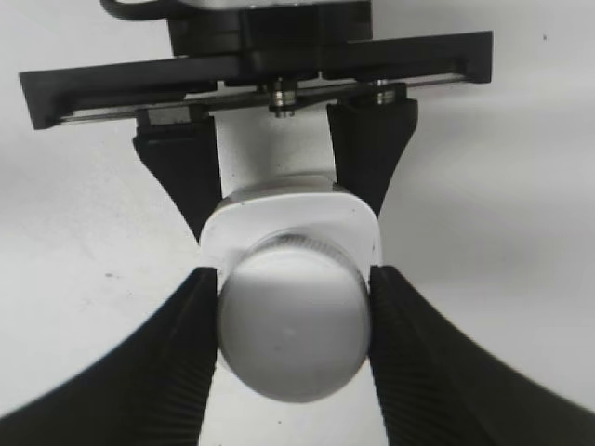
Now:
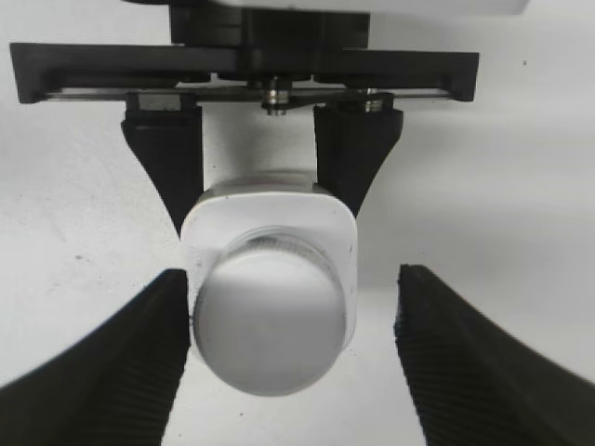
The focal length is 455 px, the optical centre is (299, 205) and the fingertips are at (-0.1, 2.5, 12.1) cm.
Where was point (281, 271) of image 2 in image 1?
[303, 270]
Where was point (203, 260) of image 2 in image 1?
[224, 268]
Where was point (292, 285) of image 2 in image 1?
[314, 286]
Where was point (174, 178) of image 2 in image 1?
[190, 189]
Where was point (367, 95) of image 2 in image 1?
[378, 87]
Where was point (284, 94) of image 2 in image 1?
[290, 94]
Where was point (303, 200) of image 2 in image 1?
[320, 200]
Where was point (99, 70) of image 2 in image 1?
[106, 89]
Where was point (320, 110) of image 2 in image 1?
[333, 107]
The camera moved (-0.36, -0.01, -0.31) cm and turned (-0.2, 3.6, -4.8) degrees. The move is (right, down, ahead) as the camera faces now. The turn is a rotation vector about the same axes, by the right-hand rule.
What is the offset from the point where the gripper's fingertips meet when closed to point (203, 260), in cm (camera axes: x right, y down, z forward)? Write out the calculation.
In image 1: (224, 268)
Lens distortion: small
Without the rotation = (224, 268) rotated by (0.2, -3.6, 4.8) degrees = (189, 259)
Shift in x = 189 − 203 = -14 px
Pixels from centre = 189 − 299 = -110 px
Depth = (focal length × move right − pixels from centre × move ahead) ÷ shift = (455 × (-0.36) − (-110) × (-0.31)) ÷ (-14) = (-163.8 − 34.1) ÷ (-14) = -197.9 ÷ (-14) = 14.1 cm
Right of the camera = (x − centre x) × depth ÷ focal length = (203 − 299) × 14.1 ÷ 455 = -3.0 cm
Down from the camera = (y − centre y) × depth ÷ focal length = (260 − 205) × 14.1 ÷ 455 = 1.7 cm
From the fingertips = (right, down, depth) − fingertips = (-3.0, 1.7, 14.1) − (-0.1, 2.5, 12.1) = (-2.9, -0.8, 2.0) cm
Between the fingers? no
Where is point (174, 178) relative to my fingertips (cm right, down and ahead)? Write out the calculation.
In image 1: (190, 189)
Lens distortion: small
Without the rotation = (190, 189) rotated by (0.2, -3.6, 4.8) degrees = (161, 177)
Shift in x = 161 − 174 = -13 px
Pixels from centre = 161 − 299 = -138 px
Depth = (focal length × move right − pixels from centre × move ahead) ÷ shift = (455 × (-0.36) − (-138) × (-0.31)) ÷ (-13) = (-163.8 − 42.78) ÷ (-13) = -206.58 ÷ (-13) = 15.9 cm
Right of the camera = (x − centre x) × depth ÷ focal length = (174 − 299) × 15.9 ÷ 455 = -4.4 cm
Down from the camera = (y − centre y) × depth ÷ focal length = (178 − 205) × 15.9 ÷ 455 = -0.9 cm
From the fingertips = (right, down, depth) − fingertips = (-4.4, -0.9, 15.9) − (-0.1, 2.5, 12.1) = (-4.3, -3.4, 3.8) cm
Between the fingers? no
